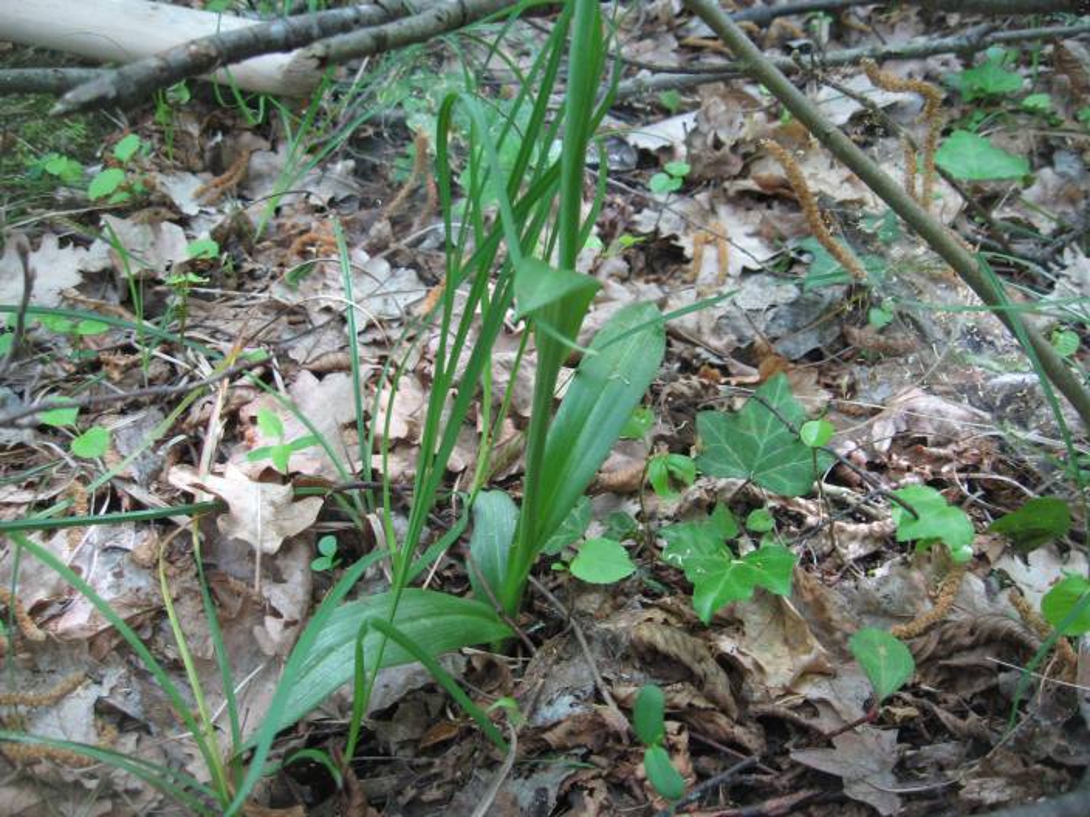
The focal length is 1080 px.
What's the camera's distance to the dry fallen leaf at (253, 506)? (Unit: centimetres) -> 49.6
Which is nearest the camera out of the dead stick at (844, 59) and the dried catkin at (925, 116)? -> dried catkin
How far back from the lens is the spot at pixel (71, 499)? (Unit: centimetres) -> 50.8
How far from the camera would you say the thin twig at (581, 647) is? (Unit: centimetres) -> 45.8
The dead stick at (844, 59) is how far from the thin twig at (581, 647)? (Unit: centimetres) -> 51.3
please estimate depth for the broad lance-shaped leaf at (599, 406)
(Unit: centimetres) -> 44.0
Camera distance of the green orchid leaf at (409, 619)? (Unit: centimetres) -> 41.7
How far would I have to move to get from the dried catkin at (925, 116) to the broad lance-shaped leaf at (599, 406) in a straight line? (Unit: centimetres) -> 24.4
